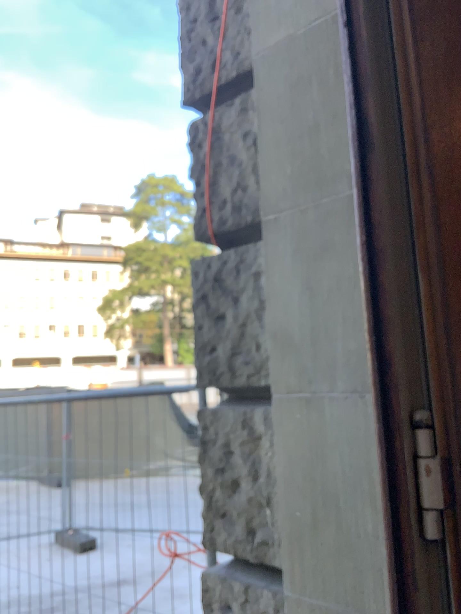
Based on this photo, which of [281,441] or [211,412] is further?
[211,412]

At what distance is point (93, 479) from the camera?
2.44 meters

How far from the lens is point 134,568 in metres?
2.24

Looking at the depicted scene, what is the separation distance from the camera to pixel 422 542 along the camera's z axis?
3.15ft

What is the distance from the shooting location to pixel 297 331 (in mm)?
1393

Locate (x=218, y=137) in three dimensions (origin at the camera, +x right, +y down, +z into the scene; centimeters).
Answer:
(-4, -56, 178)

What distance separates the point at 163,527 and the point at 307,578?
39.6 inches

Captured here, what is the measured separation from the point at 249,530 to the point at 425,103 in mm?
1243

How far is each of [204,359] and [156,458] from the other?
75 cm

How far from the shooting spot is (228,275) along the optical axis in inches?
66.4

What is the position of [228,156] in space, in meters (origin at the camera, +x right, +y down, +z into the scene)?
(0.00, -0.48, 1.74)

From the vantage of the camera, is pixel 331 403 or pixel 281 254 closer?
pixel 331 403

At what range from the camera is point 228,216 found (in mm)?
1719

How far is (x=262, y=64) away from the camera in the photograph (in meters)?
1.58

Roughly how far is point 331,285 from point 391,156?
1.19ft

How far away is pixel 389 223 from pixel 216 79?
1.03m

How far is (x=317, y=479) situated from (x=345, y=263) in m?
0.55

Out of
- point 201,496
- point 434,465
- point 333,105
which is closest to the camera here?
point 434,465

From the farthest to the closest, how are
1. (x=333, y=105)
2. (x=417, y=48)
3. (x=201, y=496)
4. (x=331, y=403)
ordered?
(x=201, y=496) → (x=333, y=105) → (x=331, y=403) → (x=417, y=48)

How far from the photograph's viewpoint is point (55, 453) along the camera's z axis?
8.68ft

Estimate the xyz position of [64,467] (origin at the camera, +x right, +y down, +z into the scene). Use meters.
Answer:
(-0.81, 0.82, 2.55)

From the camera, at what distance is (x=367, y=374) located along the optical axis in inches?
48.4

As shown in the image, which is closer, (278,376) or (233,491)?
(278,376)
